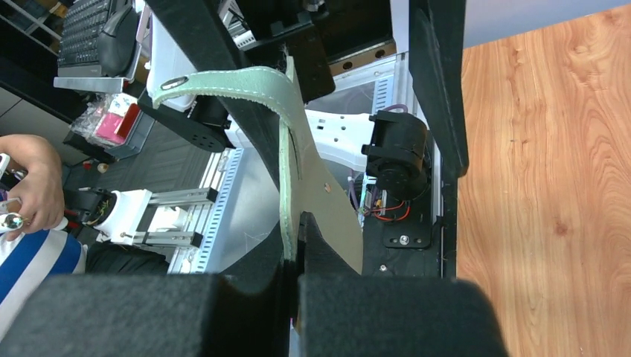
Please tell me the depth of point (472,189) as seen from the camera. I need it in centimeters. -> About 45.1 centimeters.
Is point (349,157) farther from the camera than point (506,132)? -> Nope.
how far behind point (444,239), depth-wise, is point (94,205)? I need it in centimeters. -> About 36.3 centimeters.
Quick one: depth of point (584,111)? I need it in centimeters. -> About 42.1 centimeters.
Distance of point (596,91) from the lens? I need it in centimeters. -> About 42.5 centimeters.
